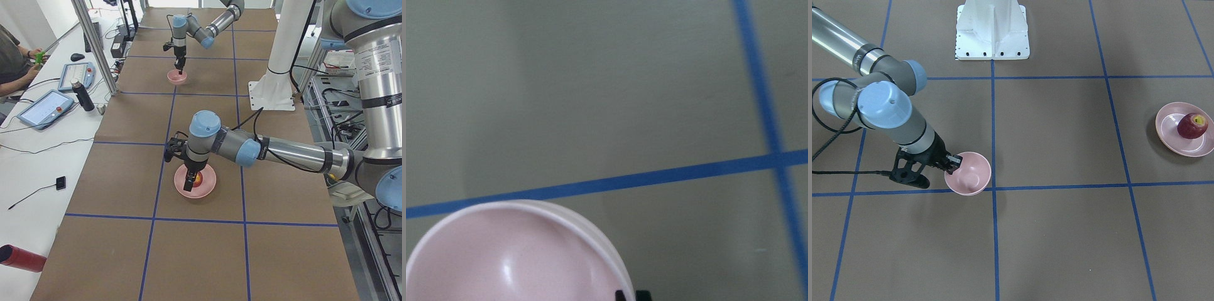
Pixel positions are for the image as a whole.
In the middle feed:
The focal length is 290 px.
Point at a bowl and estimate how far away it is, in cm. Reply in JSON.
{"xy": [500, 250], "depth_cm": 18.8}
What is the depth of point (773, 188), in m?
0.20
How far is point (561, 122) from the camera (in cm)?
22.7
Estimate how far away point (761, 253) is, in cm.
20.2
